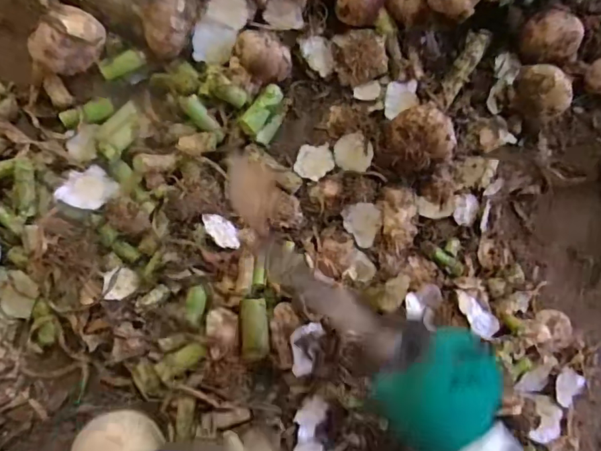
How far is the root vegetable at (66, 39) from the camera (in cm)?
44.3
